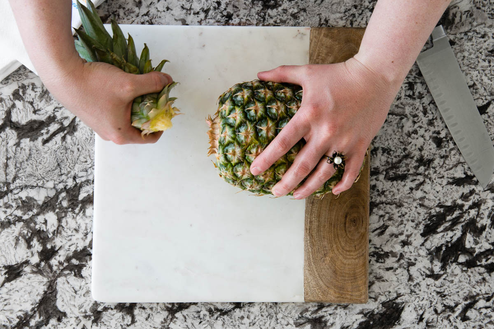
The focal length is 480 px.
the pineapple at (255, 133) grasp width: 4.7 inches
